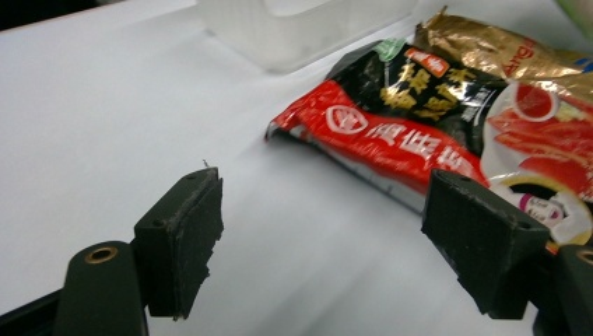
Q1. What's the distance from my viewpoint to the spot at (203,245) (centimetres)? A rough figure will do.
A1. 8 cm.

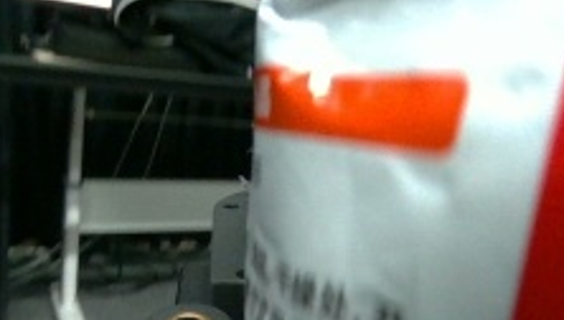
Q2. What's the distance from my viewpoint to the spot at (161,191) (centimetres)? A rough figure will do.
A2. 161 cm.

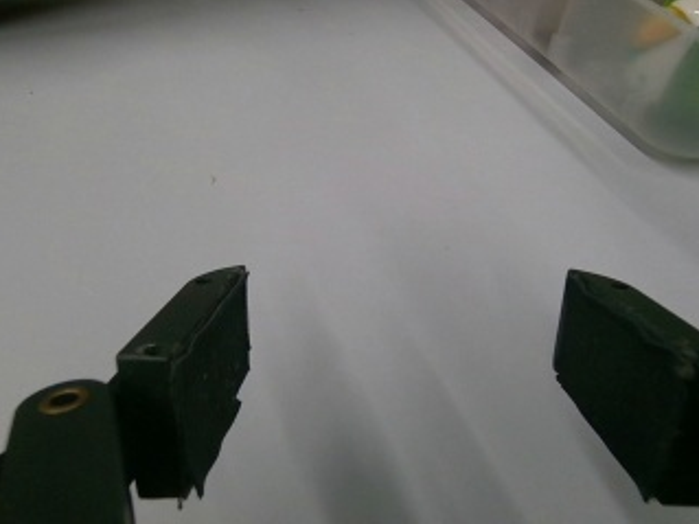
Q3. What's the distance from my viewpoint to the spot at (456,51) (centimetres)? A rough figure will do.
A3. 24 cm.

